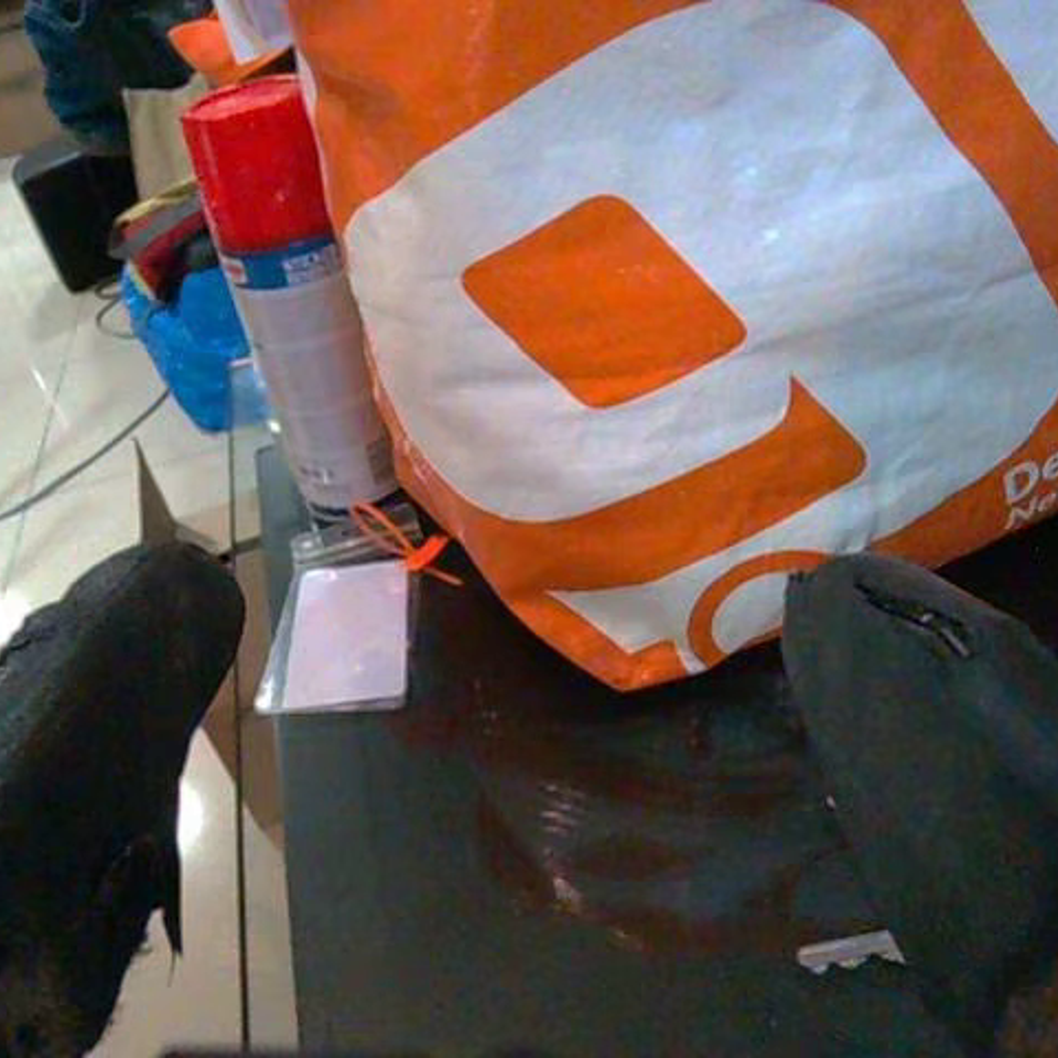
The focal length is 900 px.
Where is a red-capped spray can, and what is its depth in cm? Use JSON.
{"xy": [250, 131], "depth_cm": 31.9}
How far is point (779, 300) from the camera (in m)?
0.240
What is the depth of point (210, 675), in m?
0.092
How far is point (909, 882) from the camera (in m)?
0.076
